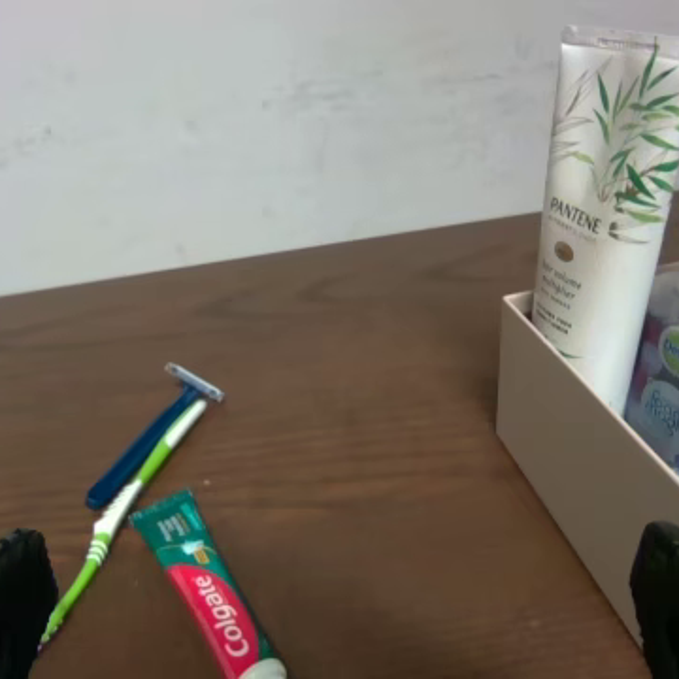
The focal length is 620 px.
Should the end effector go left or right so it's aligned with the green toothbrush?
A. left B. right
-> A
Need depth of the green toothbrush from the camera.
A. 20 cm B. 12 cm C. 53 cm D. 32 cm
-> D
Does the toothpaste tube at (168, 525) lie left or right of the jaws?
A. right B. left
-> B
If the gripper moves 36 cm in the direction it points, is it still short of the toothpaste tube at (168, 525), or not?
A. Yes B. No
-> B
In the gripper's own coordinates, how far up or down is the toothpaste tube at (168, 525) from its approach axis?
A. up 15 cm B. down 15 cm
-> B
